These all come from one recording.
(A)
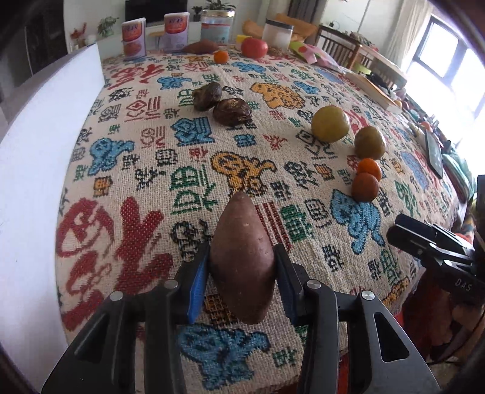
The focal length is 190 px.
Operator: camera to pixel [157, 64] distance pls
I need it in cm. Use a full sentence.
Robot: As far as I can tell, pixel [157, 64] is 29.7 centimeters from the camera.
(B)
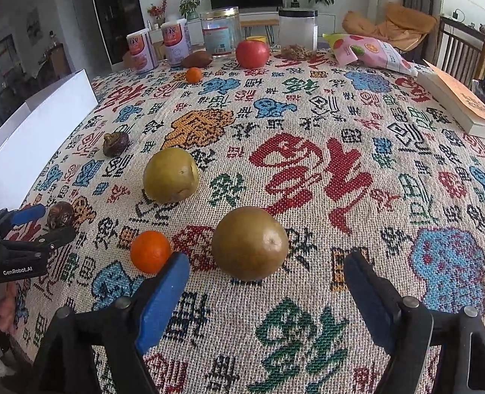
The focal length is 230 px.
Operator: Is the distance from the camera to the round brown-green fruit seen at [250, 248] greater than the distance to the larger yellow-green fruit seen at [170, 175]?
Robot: No
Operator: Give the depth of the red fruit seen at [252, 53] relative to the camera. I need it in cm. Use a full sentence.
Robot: Along the camera's viewing axis, the red fruit seen at [252, 53] is 37.7 centimeters out.
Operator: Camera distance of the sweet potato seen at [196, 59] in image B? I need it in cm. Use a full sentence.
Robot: The sweet potato seen at [196, 59] in image B has a depth from the camera of 43.1 centimeters.
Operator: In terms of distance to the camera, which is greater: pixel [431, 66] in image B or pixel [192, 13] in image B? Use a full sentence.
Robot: Of pixel [431, 66] in image B and pixel [192, 13] in image B, the more remote from the camera is pixel [192, 13] in image B.
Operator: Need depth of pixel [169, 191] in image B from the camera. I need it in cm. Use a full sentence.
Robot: Seen from the camera, pixel [169, 191] in image B lies at a depth of 18.3 centimeters.
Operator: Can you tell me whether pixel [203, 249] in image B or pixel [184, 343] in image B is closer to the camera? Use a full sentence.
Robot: Weighing pixel [203, 249] in image B against pixel [184, 343] in image B for camera distance, the nearer is pixel [184, 343] in image B.
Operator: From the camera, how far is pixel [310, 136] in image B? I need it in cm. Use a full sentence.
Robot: The distance from the camera to pixel [310, 136] in image B is 24.4 centimeters.
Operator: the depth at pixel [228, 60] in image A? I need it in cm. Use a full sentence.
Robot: Pixel [228, 60] in image A is at a depth of 33.5 centimeters.
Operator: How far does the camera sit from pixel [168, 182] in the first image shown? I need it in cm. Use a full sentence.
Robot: The depth of pixel [168, 182] in the first image shown is 15.4 centimeters.
